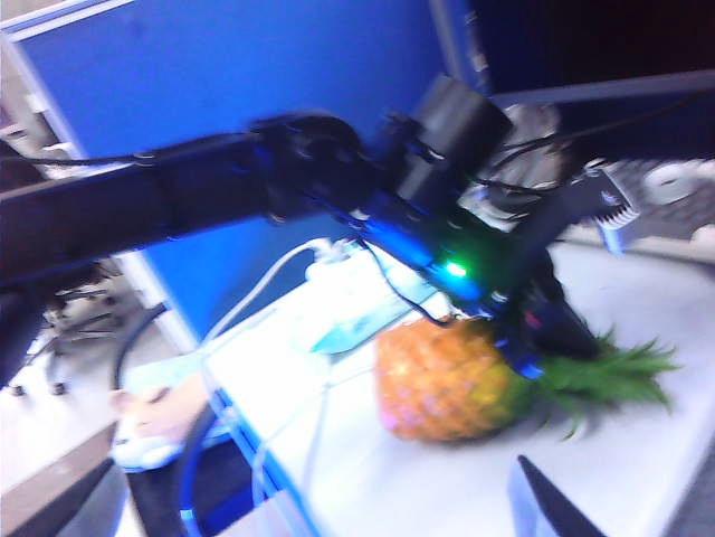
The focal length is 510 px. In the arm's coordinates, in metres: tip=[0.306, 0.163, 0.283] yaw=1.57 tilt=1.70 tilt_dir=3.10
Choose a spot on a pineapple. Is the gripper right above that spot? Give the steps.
Pineapple: at (447, 380)
Going straight down, the gripper lands: below the image
Error right in the image ~ 0.012 m
Error up in the image ~ 0.261 m
Image right, in the arm's axes = (cos(yaw), sin(yaw)) = (cos(1.57), sin(1.57)) = (0.001, 1.000)
Image up, in the arm's axes = (-sin(yaw), cos(yaw)) = (-1.000, 0.001)
Move = error right * image right + error up * image up = 0.012 * (0.001, 1.000) + 0.261 * (-1.000, 0.001) = (-0.261, 0.012) m
Target = tip + move = (0.306, 0.163) + (-0.261, 0.012) = (0.045, 0.175) m
Distance to move = sqrt((-0.261)**2 + 0.012**2) = 0.261 m
Lined up (within 0.02 m)? 0.261 >= 0.02, so no
